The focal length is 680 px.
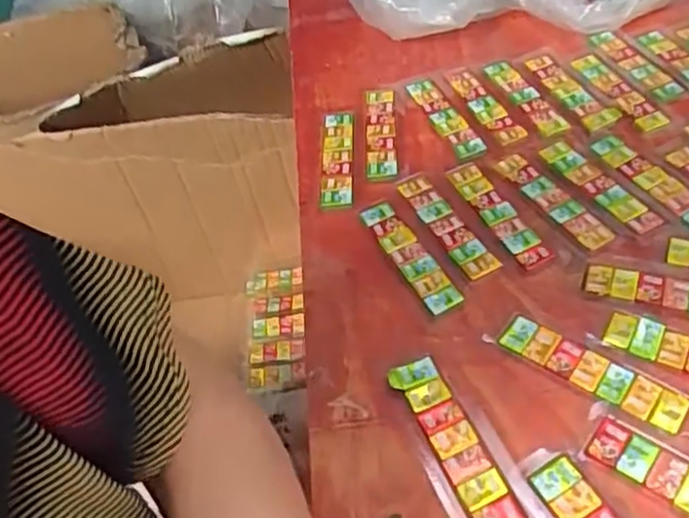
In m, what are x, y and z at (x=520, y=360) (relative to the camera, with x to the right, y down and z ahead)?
(0.114, 0.066, 0.433)

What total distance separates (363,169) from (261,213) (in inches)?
13.44

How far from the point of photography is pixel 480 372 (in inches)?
17.24

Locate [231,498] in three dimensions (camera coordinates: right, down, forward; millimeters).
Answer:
(-51, 110, 319)

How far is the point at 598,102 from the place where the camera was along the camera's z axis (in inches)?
22.81

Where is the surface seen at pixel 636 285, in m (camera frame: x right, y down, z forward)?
(0.199, 0.018, 0.448)

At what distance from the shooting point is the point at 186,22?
5.140 ft

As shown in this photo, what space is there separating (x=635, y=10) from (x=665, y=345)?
1.314 feet

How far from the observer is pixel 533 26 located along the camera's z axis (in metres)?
0.695

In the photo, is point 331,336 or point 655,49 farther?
point 655,49

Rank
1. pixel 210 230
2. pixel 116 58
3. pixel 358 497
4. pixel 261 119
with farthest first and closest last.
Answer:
1. pixel 116 58
2. pixel 210 230
3. pixel 261 119
4. pixel 358 497

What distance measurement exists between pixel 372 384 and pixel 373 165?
206 mm

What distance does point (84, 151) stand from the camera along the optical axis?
2.750ft

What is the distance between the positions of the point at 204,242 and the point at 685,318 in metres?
0.665

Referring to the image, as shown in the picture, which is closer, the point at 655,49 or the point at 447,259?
the point at 447,259

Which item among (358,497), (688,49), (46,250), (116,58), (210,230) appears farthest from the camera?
(116,58)

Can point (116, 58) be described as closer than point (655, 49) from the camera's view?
No

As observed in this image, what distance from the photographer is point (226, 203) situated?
88.6cm

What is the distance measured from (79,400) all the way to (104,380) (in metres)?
0.012

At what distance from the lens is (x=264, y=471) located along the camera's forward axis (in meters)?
0.325

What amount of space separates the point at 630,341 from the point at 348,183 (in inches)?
10.16

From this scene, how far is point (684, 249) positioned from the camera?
46.2 centimetres

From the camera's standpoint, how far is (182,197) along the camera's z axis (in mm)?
881
